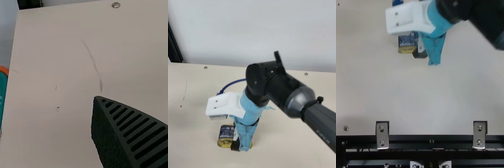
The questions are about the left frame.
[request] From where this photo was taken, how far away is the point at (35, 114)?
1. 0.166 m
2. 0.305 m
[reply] 2
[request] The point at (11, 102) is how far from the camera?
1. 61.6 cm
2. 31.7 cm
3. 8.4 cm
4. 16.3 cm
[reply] 2
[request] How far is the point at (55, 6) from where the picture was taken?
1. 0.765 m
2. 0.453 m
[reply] 2
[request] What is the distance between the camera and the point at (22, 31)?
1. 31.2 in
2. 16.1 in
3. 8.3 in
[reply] 2
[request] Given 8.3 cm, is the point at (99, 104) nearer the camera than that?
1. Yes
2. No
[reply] 2
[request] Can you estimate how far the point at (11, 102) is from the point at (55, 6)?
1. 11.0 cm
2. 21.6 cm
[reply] 2
